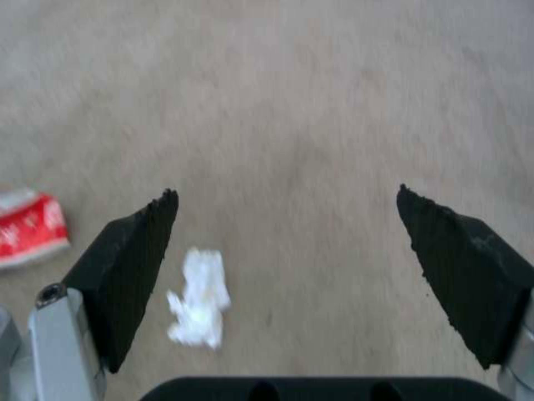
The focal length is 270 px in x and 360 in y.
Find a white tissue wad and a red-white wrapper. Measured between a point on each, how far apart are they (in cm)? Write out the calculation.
White tissue wad: at (199, 297), depth ≈ 40.0 cm
Red-white wrapper: at (27, 228), depth ≈ 46.0 cm
Gap in the image plane ≈ 31.8 cm
Depth gap = 46.0 − 40.0 = 6.0 cm
Straight-line distance = √(gap in the image plane² + depth gap²) = √(31.8² + 6.0²) = 32.4 cm
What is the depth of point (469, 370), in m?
0.362
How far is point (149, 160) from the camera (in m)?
0.562
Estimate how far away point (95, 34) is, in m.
0.801
